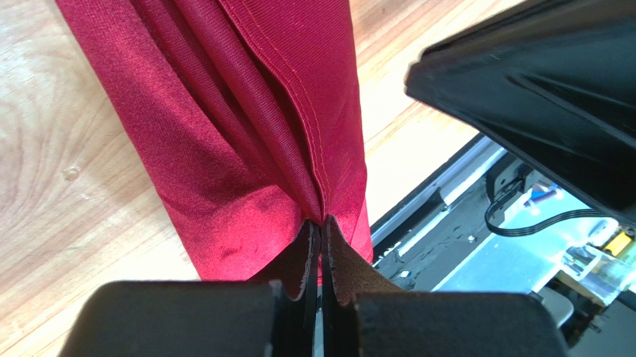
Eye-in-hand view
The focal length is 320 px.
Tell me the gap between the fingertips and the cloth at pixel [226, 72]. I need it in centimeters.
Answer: Approximately 7.6 cm.
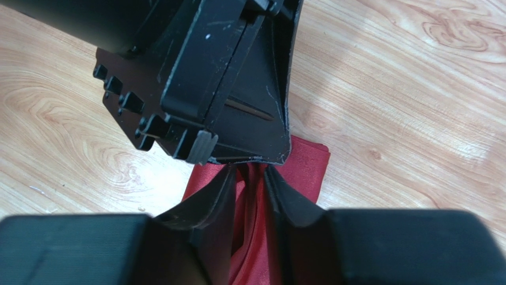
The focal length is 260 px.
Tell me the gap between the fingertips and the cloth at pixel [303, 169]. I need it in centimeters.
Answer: Approximately 4.8 cm.
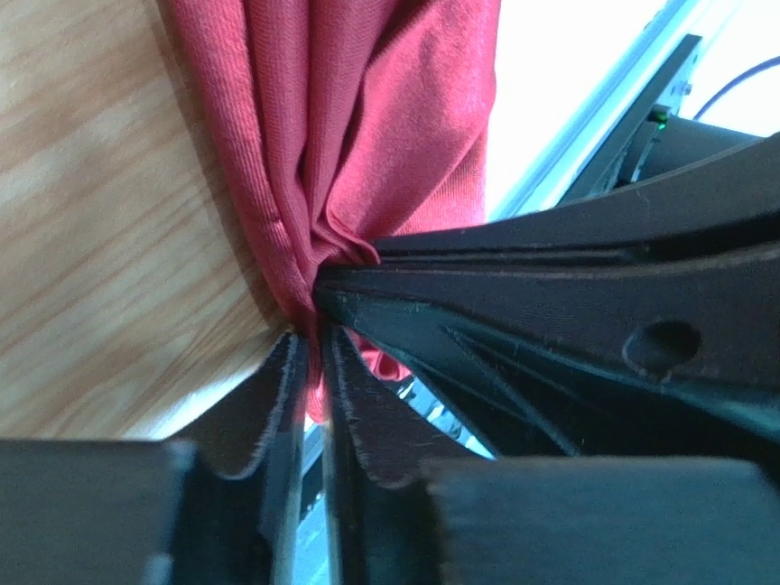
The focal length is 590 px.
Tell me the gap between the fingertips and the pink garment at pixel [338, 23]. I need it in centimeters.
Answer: Approximately 7.7 cm.
